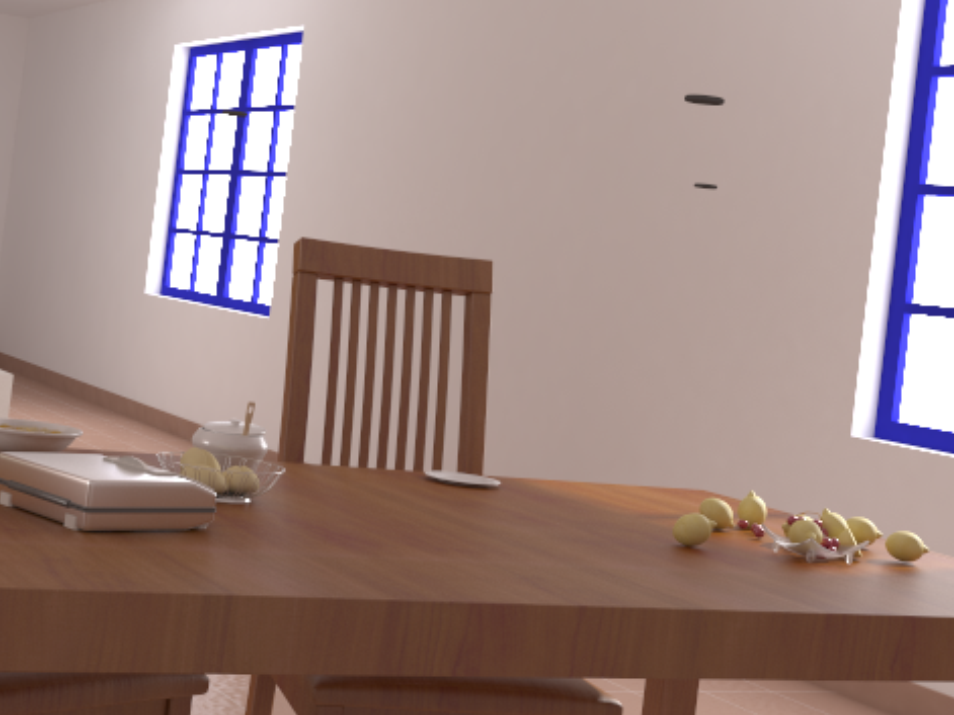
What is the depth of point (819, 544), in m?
2.177
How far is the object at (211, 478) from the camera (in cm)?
210.7
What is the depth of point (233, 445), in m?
2.208
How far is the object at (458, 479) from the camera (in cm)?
255.1
